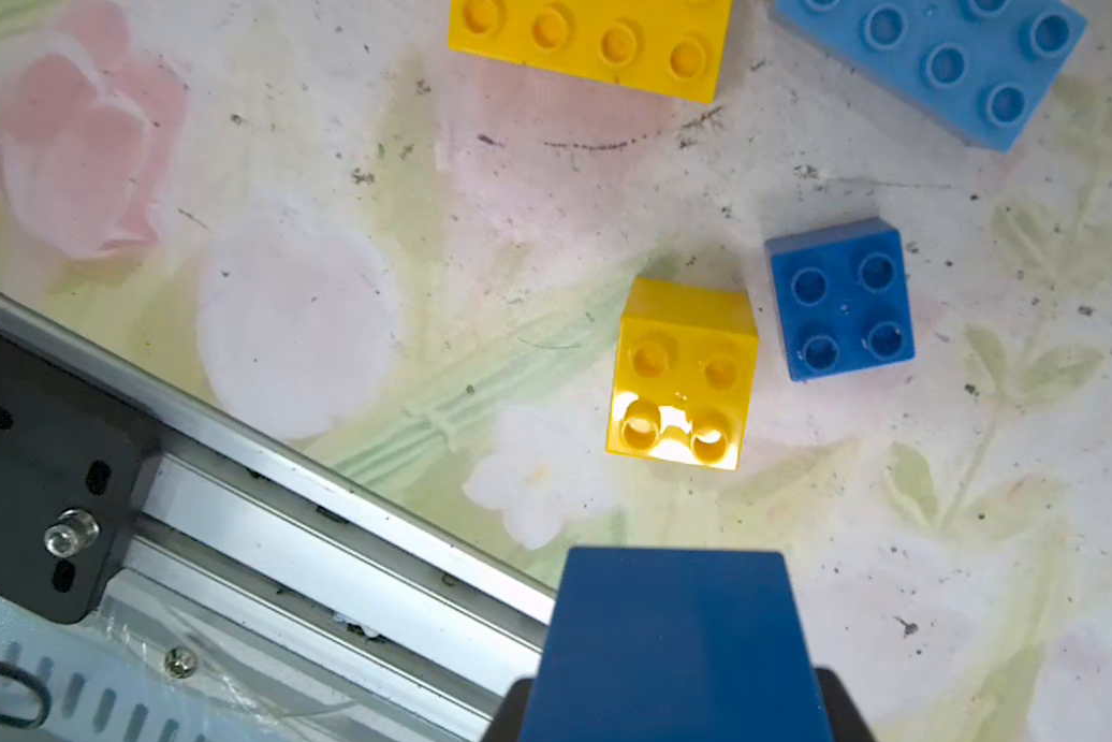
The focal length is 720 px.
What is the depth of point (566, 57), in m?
0.168
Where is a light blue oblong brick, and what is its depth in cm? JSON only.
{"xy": [932, 9], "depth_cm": 16.1}
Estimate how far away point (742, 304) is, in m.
0.188
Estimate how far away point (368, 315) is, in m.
0.205
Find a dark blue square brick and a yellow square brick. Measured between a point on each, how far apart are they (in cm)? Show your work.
Dark blue square brick: pixel (840, 299), depth: about 17.8 cm
Yellow square brick: pixel (685, 368), depth: about 16.4 cm
Gap in the image plane: about 4.2 cm
Depth gap = 17.8 - 16.4 = 1.4 cm
Distance = sqrt(gap in the image plane^2 + depth gap^2) = sqrt(4.2^2 + 1.4^2) = 4.4 cm
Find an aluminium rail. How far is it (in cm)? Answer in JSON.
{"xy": [309, 476], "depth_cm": 21.7}
